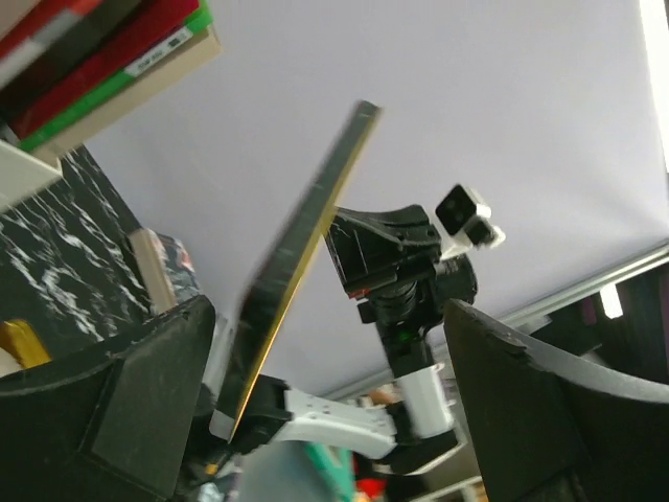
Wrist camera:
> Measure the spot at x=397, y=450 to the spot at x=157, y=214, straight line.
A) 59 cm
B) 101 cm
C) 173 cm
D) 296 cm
A
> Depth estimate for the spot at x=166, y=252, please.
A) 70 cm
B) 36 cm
A
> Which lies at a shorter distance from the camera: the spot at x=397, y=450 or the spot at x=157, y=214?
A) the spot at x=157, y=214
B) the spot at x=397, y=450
B
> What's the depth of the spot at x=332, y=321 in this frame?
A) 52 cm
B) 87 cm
B
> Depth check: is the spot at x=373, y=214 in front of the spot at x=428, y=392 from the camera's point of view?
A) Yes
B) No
A
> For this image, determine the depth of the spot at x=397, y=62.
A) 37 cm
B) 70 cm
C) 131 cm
B
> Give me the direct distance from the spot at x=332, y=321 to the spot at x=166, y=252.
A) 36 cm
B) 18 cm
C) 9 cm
A
